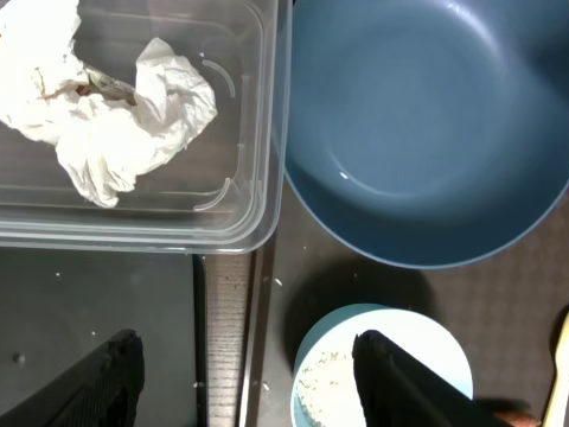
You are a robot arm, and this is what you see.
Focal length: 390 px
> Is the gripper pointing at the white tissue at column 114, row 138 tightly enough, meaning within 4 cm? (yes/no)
no
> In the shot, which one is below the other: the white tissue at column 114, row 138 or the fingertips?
the fingertips
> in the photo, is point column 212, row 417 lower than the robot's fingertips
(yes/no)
yes
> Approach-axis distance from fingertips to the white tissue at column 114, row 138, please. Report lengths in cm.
13.0 cm
